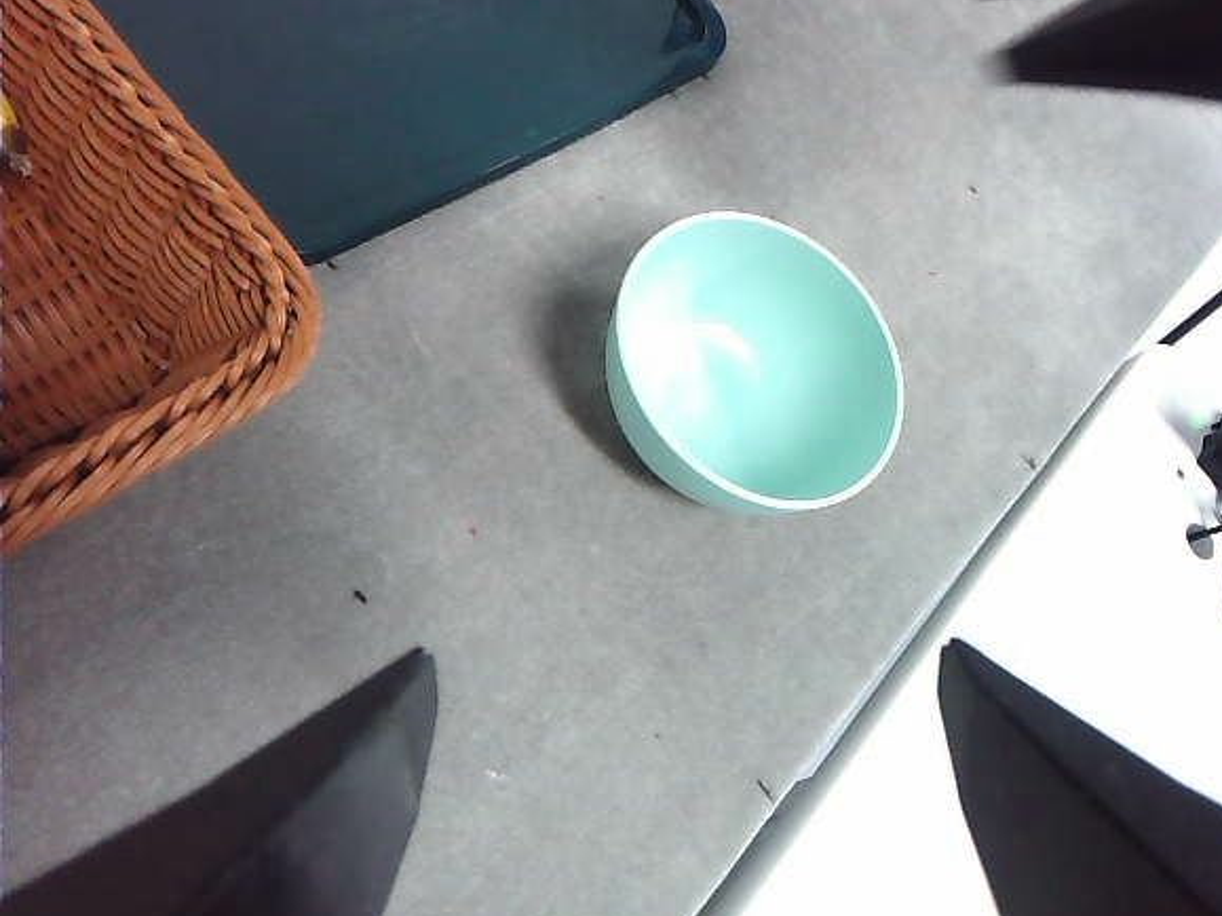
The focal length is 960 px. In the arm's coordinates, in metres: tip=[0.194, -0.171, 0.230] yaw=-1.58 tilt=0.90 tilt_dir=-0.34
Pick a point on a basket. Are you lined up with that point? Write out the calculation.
Basket: pixel (127, 292)
Where the gripper would land, going straight down: (437, 830)
Offset right in the picture ~ -0.117 m
Offset up in the picture ~ 0.150 m
Picture right, in the arm's axes = (cos(yaw), sin(yaw)) = (cos(-1.58), sin(-1.58)) = (-0.009, -1.000)
Picture up, in the arm's axes = (-sin(yaw), cos(yaw)) = (1.000, -0.009)
Move = offset right * picture right + offset up * picture up = -0.117 * (-0.009, -1.000) + 0.150 * (1.000, -0.009) = (0.151, 0.116) m
Target = tip + move = (0.194, -0.171) + (0.151, 0.116) = (0.345, -0.055) m
Length of the move = sqrt(0.151**2 + 0.116**2) = 0.190 m
Lined up (within 0.02 m)? 0.190 >= 0.02, so no
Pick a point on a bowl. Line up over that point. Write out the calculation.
Bowl: pixel (758, 361)
Where the gripper would land, going straight down: (437, 830)
Offset right in the picture ~ 0.110 m
Offset up in the picture ~ 0.189 m
Picture right, in the arm's axes = (cos(yaw), sin(yaw)) = (cos(-1.58), sin(-1.58)) = (-0.009, -1.000)
Picture up, in the arm's axes = (-sin(yaw), cos(yaw)) = (1.000, -0.009)
Move = offset right * picture right + offset up * picture up = 0.110 * (-0.009, -1.000) + 0.189 * (1.000, -0.009) = (0.188, -0.112) m
Target = tip + move = (0.194, -0.171) + (0.188, -0.112) = (0.382, -0.283) m
Length of the move = sqrt(0.188**2 + (-0.112)**2) = 0.219 m
Lined up already (within 0.02 m)? 0.219 >= 0.02, so no
